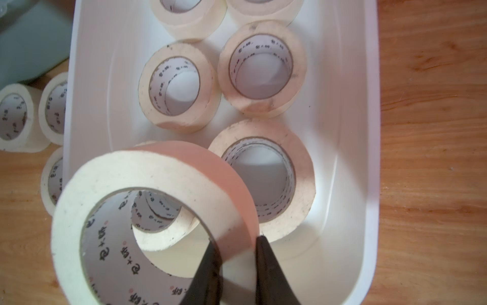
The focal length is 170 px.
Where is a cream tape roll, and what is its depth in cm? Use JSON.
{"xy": [261, 87], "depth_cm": 25.0}
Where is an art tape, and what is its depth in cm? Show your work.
Pixel: (53, 97)
Endpoints: (49, 140), (54, 77)
Apparent span = √((54 − 49)² + (140 − 77)²) = 63 px
True span ≈ 10.5 cm
Distance from the camera = focal length × true span / apparent span = 170 × 10.5 / 63 = 28.3 cm
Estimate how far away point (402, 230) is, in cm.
20.7
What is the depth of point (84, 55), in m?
0.222
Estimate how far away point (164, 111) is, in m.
0.262
